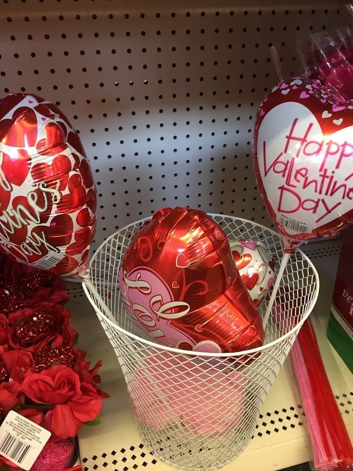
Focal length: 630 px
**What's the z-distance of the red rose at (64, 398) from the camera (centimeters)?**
74.5 centimeters.

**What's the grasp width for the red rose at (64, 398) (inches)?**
3.4 inches.

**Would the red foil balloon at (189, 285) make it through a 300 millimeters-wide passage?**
Yes.

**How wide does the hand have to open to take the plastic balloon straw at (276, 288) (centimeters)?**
0.6 centimeters.

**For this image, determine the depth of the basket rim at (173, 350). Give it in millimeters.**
674 millimeters.

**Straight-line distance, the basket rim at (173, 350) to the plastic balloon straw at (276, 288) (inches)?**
8.0 inches.

